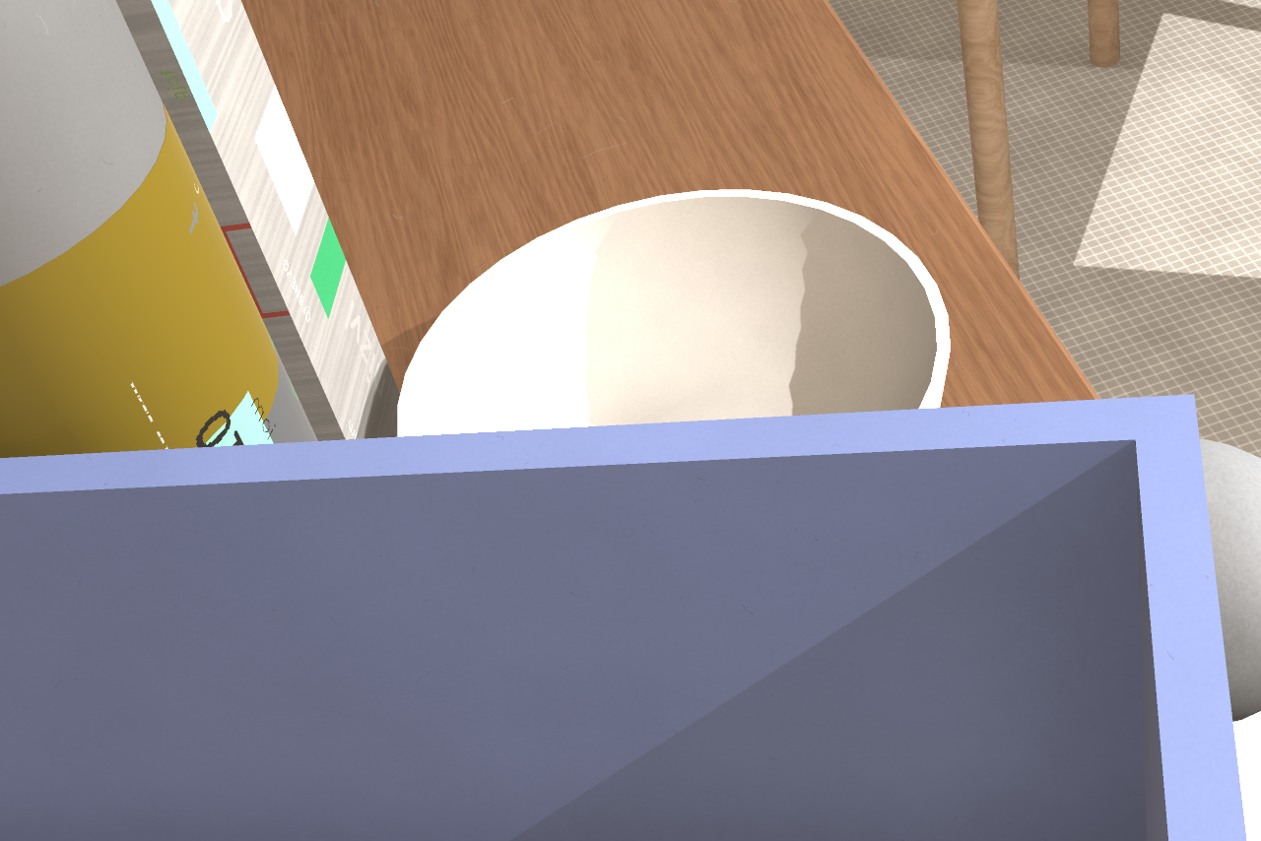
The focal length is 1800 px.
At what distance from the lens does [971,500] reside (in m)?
0.276

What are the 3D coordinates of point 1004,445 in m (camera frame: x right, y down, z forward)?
(0.055, 0.004, 0.267)

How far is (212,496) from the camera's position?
11.85 inches

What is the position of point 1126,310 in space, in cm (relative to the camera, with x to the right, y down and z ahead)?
(40.4, -8.9, 147.0)

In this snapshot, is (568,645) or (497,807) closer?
(568,645)

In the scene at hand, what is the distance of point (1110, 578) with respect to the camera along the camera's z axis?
0.933 feet

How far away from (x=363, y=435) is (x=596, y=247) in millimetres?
81

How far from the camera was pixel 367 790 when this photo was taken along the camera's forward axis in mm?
358

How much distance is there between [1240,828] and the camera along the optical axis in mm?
214

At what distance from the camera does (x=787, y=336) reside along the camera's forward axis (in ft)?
1.515

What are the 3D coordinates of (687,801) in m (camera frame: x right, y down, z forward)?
(0.011, 0.073, 0.345)

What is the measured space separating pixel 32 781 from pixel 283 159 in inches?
5.67

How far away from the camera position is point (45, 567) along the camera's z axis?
32.1cm

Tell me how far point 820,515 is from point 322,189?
0.337 meters

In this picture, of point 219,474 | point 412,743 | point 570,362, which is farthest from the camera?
point 570,362

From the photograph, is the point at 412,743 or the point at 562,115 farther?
the point at 562,115

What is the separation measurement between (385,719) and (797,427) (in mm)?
109

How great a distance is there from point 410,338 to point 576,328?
0.067m

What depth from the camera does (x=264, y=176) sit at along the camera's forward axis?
1.285 feet

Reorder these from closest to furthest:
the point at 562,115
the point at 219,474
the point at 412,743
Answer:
the point at 219,474 < the point at 412,743 < the point at 562,115

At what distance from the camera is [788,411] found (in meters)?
0.452

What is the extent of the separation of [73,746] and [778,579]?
6.15 inches
